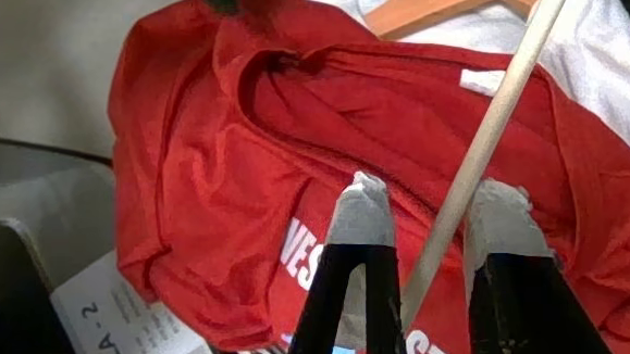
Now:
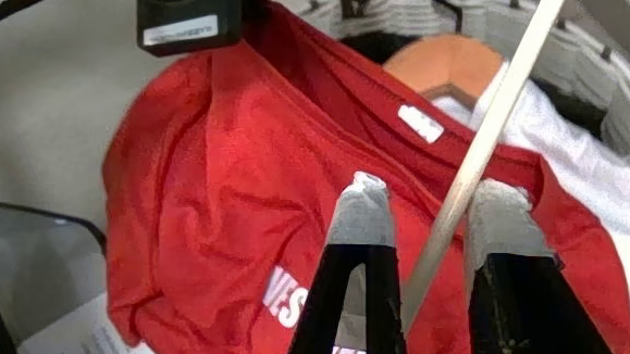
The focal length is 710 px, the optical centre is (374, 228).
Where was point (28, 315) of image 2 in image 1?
[59, 261]
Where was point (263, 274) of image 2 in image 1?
[278, 227]
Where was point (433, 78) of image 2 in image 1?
out of view
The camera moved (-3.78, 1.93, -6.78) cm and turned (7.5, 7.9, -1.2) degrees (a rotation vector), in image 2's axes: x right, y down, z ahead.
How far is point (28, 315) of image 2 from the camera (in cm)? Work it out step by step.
Same point in image 1: (59, 261)
Lens distortion: small
With the camera's turn undone = (59, 261) rotated by (-7.5, -7.9, 1.2) degrees = (-74, 353)
Parallax in x = -74 - 28 = -102 px
Pixels from centre = -74 - 374 = -448 px
Depth = (focal length * move right - pixels from centre * move ahead) / parallax = (710 * (-3.78) - (-448) * (-6.78)) / (-102) = (-2683.8 - 3037.44) / (-102) = -5721.24 / (-102) = 56.1 cm
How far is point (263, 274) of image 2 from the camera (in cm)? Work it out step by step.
Same point in image 1: (278, 227)
Lens distortion: small
With the camera's turn undone = (278, 227) rotated by (-7.5, -7.9, 1.2) degrees = (173, 319)
Parallax in x = 173 - 263 = -90 px
Pixels from centre = 173 - 374 = -201 px
Depth = (focal length * move right - pixels from centre * move ahead) / parallax = (710 * (-3.78) - (-201) * (-6.78)) / (-90) = (-2683.8 - 1362.78) / (-90) = -4046.58 / (-90) = 45.0 cm
